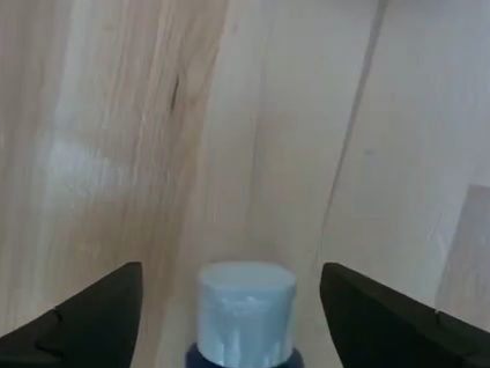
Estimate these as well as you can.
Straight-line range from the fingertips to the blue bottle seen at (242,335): 2.1 cm.
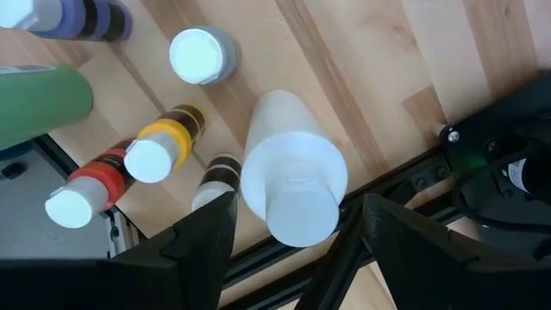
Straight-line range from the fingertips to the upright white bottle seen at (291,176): 1.2 cm.
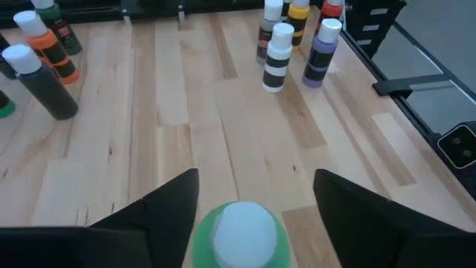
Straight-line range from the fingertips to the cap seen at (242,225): 2.2 cm.
